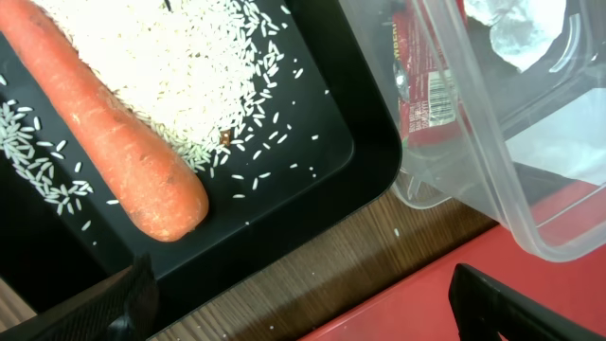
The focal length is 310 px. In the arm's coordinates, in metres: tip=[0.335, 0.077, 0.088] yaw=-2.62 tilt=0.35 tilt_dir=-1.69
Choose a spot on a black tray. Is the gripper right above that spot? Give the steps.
Black tray: pixel (256, 227)
Where the gripper would land: (268, 199)
Gap right in the picture ≈ -0.008 m
Gap up in the picture ≈ -0.015 m
Picture right, in the arm's axes = (cos(yaw), sin(yaw)) = (cos(-2.62), sin(-2.62)) = (-0.867, -0.498)
Picture up, in the arm's axes = (-sin(yaw), cos(yaw)) = (0.498, -0.867)
Move = gap right · picture right + gap up · picture up = -0.008 · (-0.867, -0.498) + (-0.015) · (0.498, -0.867) = (-0.001, 0.017) m
Goal = tip + move = (0.335, 0.077) + (-0.001, 0.017) = (0.334, 0.094) m
Length of the move = √((-0.001)² + 0.017²) = 0.017 m
Lined up (within 0.02 m)? 0.017 < 0.02, so yes
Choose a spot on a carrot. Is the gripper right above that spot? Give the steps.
Carrot: pixel (154, 184)
Where the gripper would land: (268, 199)
Gap right in the picture ≈ -0.055 m
Gap up in the picture ≈ 0.019 m
Picture right, in the arm's axes = (cos(yaw), sin(yaw)) = (cos(-2.62), sin(-2.62)) = (-0.867, -0.498)
Picture up, in the arm's axes = (-sin(yaw), cos(yaw)) = (0.498, -0.867)
Move = gap right · picture right + gap up · picture up = -0.055 · (-0.867, -0.498) + 0.019 · (0.498, -0.867) = (0.057, 0.011) m
Goal = tip + move = (0.335, 0.077) + (0.057, 0.011) = (0.392, 0.088) m
Length of the move = √(0.057² + 0.011²) = 0.058 m
Lined up (within 0.02 m)? 0.058 ≥ 0.02, so no
